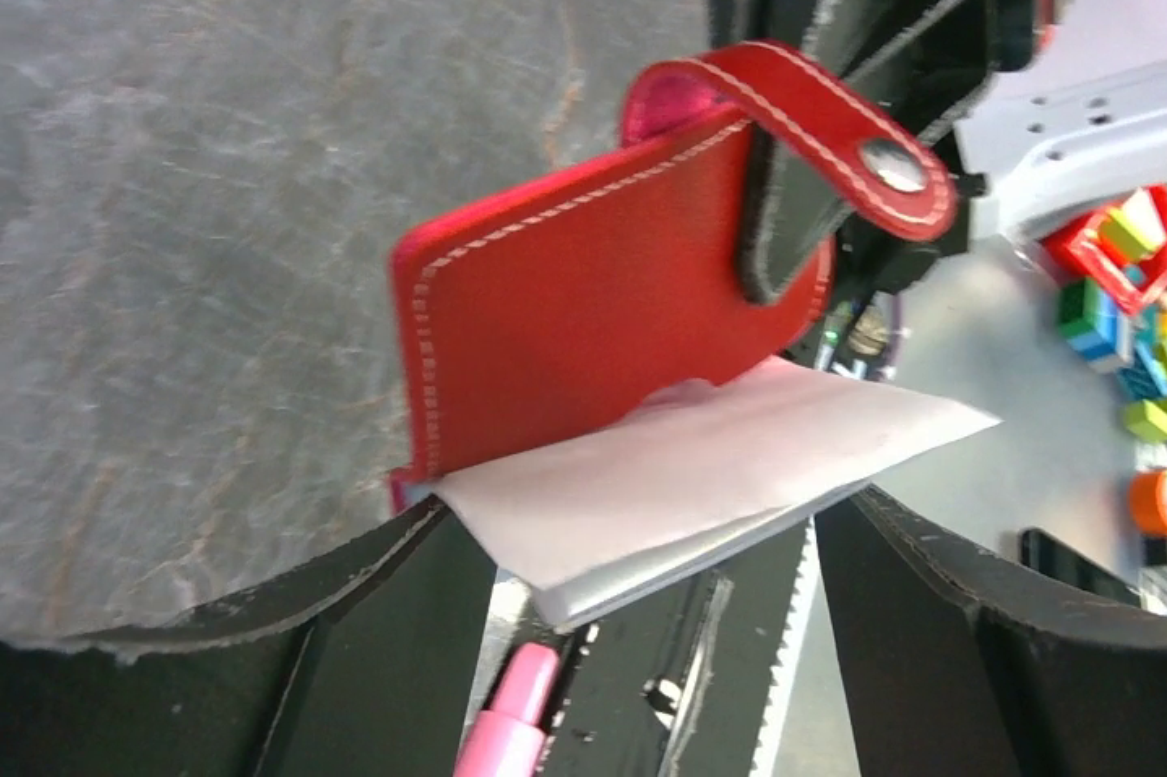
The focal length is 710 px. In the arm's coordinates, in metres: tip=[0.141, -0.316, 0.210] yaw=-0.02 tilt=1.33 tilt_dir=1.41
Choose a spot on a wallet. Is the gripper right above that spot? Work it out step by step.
Wallet: at (572, 302)
Where the gripper would land: (657, 477)
Gap right in the image ≈ -0.033 m
Gap up in the image ≈ 0.016 m
Image right, in the arm's axes = (cos(yaw), sin(yaw)) = (cos(-0.02), sin(-0.02)) = (1.000, -0.020)
Image up, in the arm's axes = (-sin(yaw), cos(yaw)) = (0.020, 1.000)
Move = gap right · image right + gap up · image up = -0.033 · (1.000, -0.020) + 0.016 · (0.020, 1.000) = (-0.033, 0.017) m
Goal = tip + move = (0.141, -0.316) + (-0.033, 0.017) = (0.108, -0.299) m
Length of the move = √((-0.033)² + 0.017²) = 0.037 m
Lined up (within 0.02 m)? 0.037 ≥ 0.02, so no
